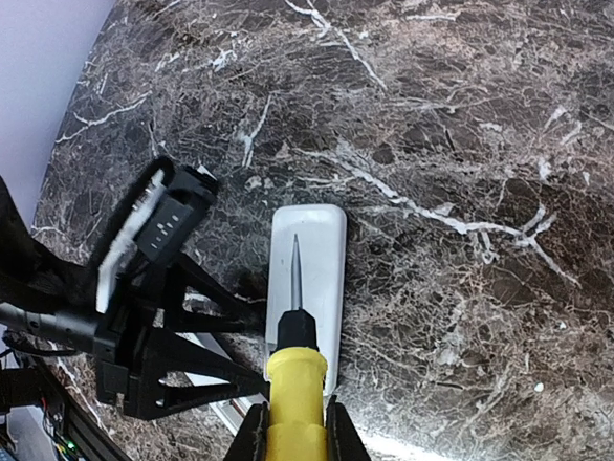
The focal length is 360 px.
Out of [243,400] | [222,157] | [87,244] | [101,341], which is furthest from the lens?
[87,244]

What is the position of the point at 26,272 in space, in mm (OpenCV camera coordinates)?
(-159, 23, 159)

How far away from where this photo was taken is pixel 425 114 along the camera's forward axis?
242 mm

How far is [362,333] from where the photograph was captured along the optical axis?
0.24 meters

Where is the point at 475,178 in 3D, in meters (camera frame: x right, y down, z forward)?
(0.112, -0.035, 0.220)

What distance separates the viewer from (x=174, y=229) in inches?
6.74

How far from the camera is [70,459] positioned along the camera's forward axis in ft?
1.23

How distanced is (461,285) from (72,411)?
505mm

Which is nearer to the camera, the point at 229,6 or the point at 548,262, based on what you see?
the point at 548,262

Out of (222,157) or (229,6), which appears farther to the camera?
(229,6)

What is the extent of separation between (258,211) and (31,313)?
18.9 cm

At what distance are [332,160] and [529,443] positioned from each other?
0.25 m

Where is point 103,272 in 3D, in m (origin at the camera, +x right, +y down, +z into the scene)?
(-0.116, 0.024, 0.180)

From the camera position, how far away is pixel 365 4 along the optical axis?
28.2 centimetres

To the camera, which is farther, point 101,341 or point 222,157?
point 222,157

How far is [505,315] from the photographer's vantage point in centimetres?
19.7

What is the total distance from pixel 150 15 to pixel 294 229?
0.46 meters

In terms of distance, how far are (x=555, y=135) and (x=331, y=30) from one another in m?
0.21

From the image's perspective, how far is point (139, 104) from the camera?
407mm

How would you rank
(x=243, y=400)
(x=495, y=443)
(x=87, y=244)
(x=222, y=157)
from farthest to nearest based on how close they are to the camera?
(x=87, y=244) → (x=222, y=157) → (x=243, y=400) → (x=495, y=443)

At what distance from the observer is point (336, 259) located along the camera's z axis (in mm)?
234

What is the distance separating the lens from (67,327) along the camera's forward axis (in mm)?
179

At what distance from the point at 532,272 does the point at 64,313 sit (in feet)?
0.95
